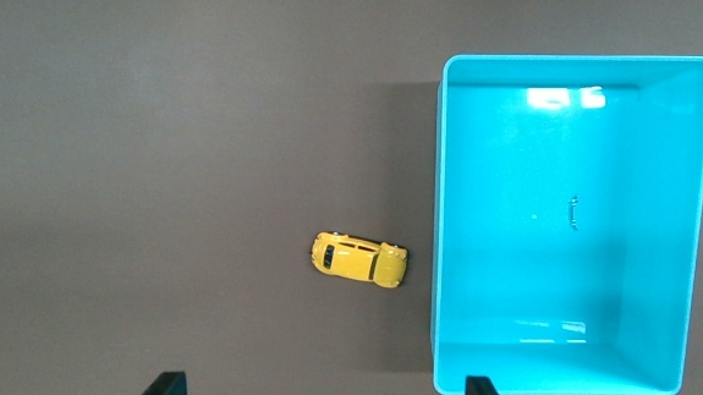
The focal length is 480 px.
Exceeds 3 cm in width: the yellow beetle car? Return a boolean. true
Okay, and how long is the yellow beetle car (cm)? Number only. 10.5
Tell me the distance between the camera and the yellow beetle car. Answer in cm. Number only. 51.1
